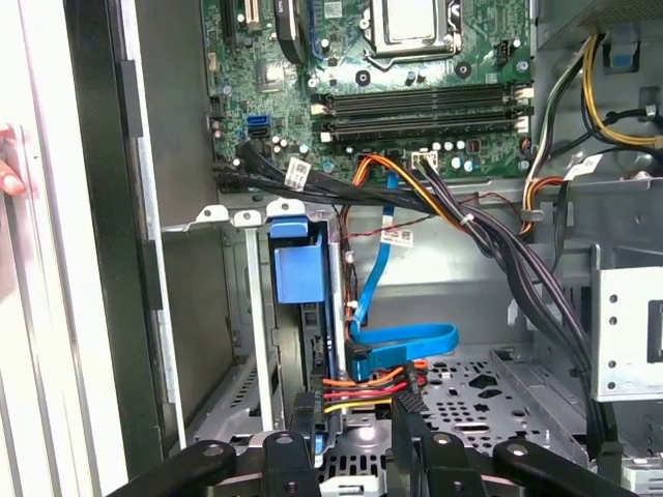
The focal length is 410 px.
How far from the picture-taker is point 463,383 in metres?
0.304

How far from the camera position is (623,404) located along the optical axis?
221 mm

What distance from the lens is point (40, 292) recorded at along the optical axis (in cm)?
36.9

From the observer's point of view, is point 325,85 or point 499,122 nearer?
point 499,122

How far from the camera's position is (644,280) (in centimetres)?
17.6

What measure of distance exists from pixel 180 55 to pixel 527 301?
0.867 feet

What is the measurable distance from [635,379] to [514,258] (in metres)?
0.085

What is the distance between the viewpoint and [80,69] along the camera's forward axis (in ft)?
0.550

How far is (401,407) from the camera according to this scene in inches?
5.56

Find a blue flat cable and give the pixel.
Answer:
(409, 340)

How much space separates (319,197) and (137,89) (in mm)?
124

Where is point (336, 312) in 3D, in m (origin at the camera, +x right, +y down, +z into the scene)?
(0.003, 0.028, 0.202)

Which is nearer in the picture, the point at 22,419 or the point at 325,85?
the point at 325,85

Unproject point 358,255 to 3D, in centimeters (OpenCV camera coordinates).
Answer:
(2.4, 0.1, 34.6)

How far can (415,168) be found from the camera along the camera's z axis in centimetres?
29.5

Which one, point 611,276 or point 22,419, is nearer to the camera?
point 611,276

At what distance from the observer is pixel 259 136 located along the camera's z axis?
1.039 feet

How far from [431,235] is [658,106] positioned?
0.641 feet
